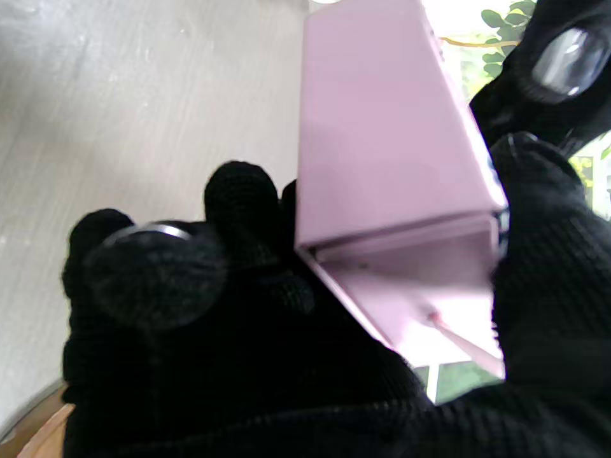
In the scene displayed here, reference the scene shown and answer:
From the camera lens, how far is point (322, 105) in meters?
0.086

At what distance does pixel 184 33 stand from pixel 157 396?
0.900 ft

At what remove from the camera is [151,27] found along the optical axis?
22.6cm

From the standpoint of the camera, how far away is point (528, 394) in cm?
5.3

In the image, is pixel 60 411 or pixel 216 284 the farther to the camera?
pixel 60 411

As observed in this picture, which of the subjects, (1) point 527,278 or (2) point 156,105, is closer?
(1) point 527,278

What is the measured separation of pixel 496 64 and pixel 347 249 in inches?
29.36

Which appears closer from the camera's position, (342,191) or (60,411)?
(342,191)

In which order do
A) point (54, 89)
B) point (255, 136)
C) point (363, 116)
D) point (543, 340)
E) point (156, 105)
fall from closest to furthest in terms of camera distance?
point (543, 340) → point (363, 116) → point (54, 89) → point (156, 105) → point (255, 136)

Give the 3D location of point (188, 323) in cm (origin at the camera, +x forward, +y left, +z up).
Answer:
(6.2, 2.1, -1.7)

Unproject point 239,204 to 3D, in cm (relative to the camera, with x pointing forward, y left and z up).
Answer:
(8.1, 1.6, 0.6)

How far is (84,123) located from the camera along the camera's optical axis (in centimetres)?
18.7

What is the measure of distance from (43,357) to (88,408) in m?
0.157

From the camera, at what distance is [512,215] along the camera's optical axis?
0.232ft

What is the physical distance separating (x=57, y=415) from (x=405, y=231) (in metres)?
0.211

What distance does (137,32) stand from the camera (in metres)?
0.215

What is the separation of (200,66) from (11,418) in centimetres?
26.4

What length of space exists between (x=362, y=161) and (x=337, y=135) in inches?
0.40

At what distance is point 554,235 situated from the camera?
0.065 m

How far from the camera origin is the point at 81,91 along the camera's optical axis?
184 mm

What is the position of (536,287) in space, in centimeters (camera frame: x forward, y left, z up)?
(6.3, -4.0, -1.0)

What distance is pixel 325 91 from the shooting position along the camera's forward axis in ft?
0.289

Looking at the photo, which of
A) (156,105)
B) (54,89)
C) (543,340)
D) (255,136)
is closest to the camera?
(543,340)
